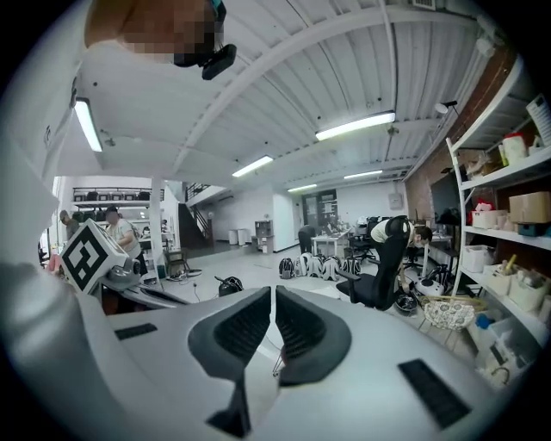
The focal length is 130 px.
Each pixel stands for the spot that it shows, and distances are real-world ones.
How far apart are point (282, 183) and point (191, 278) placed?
4404 mm

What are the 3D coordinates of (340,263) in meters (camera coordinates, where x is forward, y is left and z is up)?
(2.412, -1.318, -0.827)

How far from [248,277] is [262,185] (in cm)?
332.3

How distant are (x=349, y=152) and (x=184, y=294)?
472.1cm

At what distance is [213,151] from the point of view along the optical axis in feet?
8.015

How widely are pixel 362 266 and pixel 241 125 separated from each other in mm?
3783

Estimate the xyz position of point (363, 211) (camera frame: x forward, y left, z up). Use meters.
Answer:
(4.311, -3.301, 0.408)

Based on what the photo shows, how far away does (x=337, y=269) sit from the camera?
218.7 cm

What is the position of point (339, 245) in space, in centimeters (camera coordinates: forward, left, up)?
(370.4, -196.2, -72.1)

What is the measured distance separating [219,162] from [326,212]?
13.386 ft

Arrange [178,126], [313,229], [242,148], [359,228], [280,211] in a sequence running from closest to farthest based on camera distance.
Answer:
[178,126] < [242,148] < [313,229] < [359,228] < [280,211]

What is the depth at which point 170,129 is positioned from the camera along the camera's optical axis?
153.5 centimetres

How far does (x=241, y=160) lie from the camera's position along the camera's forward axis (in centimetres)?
304.3

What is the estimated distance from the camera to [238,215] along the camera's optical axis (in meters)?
5.195

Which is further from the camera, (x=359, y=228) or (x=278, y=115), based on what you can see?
(x=359, y=228)

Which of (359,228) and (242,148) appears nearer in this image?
(242,148)

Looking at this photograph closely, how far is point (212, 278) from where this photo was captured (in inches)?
100.78

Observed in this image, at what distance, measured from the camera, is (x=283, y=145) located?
2.563 m

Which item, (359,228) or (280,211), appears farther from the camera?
(280,211)

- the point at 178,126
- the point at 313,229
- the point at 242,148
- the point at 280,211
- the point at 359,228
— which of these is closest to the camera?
the point at 178,126

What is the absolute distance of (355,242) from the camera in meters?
3.222

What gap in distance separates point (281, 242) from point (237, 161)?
3.170 metres

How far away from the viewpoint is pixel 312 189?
4.964 m
